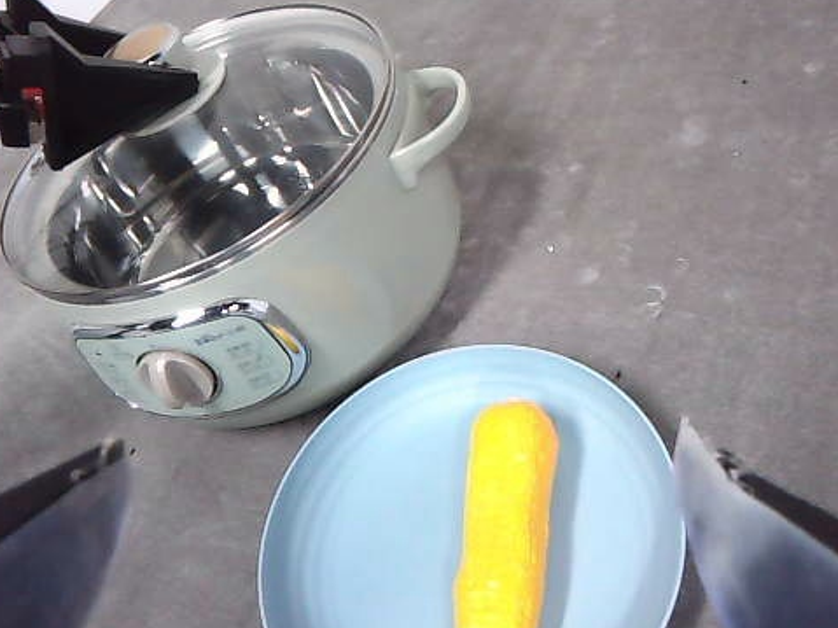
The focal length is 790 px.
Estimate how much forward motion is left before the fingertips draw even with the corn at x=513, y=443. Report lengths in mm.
197
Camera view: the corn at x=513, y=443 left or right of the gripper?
right
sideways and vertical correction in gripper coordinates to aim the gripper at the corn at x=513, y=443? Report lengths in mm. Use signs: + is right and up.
[48, -115]
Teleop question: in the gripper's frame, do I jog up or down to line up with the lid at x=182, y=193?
down
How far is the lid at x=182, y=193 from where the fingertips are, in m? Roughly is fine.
0.44
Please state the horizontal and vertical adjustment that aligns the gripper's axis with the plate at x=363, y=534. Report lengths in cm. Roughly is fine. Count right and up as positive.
[-2, -18]
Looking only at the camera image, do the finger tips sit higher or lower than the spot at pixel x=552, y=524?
higher
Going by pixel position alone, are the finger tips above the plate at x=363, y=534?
yes
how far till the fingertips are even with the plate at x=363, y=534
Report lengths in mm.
214
